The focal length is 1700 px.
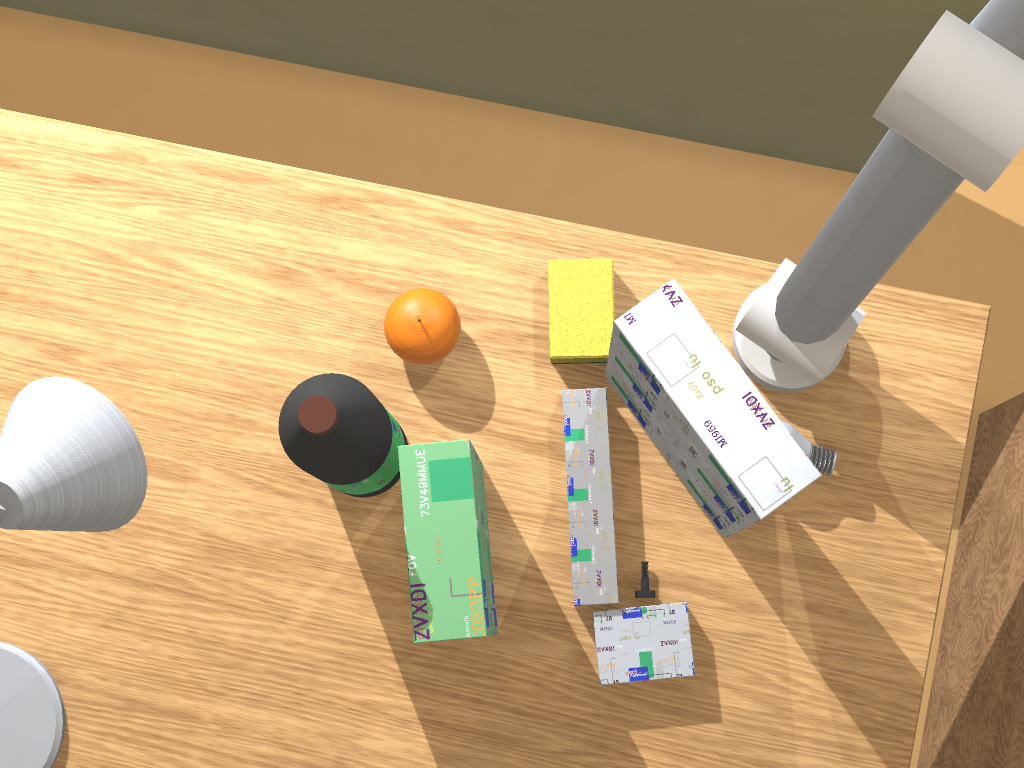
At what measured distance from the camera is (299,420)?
4.401 ft

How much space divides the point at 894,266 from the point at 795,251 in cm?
13.9

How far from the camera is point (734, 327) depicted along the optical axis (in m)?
1.631

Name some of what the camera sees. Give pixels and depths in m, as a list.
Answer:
- bolt (644, 584): 1.611 m
- sponge (580, 310): 1.624 m

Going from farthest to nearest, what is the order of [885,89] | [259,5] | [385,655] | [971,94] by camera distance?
[259,5] → [885,89] → [385,655] → [971,94]

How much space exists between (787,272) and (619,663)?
0.394 meters

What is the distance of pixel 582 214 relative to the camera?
239.2 centimetres

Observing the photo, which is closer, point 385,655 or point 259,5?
point 385,655

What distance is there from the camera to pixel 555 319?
63.91 inches

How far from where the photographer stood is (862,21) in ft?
6.016

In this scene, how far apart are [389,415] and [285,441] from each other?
0.129 metres

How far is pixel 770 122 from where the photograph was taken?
224.3cm

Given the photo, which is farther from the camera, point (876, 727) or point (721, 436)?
point (876, 727)

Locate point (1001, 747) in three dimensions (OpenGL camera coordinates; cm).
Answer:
(54.1, -40.2, -187.9)

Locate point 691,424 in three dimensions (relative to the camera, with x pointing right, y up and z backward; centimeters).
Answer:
(14.1, -3.2, -133.4)

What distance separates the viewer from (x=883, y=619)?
161.2 centimetres

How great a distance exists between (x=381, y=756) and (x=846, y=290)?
0.627m

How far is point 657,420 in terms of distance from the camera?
150.5cm
